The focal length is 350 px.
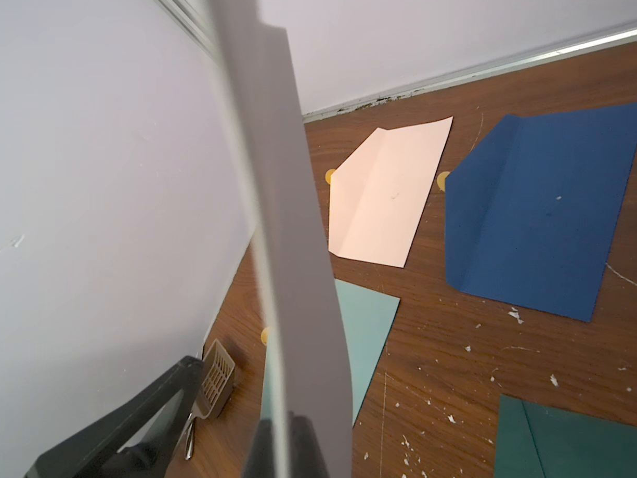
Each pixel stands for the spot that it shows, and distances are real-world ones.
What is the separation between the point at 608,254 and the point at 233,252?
0.608 m

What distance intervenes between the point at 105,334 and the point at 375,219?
50.7 cm

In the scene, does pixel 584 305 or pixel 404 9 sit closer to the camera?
pixel 584 305

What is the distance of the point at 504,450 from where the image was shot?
1.098ft

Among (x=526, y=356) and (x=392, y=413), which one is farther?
(x=392, y=413)

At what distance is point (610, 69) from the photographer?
1.444 ft

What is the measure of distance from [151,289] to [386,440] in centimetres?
47.9

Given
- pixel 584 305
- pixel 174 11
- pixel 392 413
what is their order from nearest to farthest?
pixel 584 305
pixel 392 413
pixel 174 11

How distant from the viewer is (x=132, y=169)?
0.602 metres

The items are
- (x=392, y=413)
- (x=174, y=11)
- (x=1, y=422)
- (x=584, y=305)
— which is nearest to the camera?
(x=584, y=305)

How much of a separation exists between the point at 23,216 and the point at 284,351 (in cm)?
60.2

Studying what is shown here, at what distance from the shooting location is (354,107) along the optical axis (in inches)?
28.14

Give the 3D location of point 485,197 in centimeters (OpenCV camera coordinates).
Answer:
(19.3, -4.5, 44.5)

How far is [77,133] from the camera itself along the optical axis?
0.536m

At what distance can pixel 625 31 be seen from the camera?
444 mm

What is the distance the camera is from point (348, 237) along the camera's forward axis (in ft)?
1.826

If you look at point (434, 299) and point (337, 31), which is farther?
point (337, 31)

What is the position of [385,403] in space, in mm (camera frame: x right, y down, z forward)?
(74, 176, 413)

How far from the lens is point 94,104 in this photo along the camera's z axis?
552 mm

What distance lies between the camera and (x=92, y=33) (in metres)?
0.544

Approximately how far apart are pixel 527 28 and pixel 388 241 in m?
0.311

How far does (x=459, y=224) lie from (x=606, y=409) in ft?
0.664

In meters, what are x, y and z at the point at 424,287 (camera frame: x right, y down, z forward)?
(0.127, 0.056, 0.454)
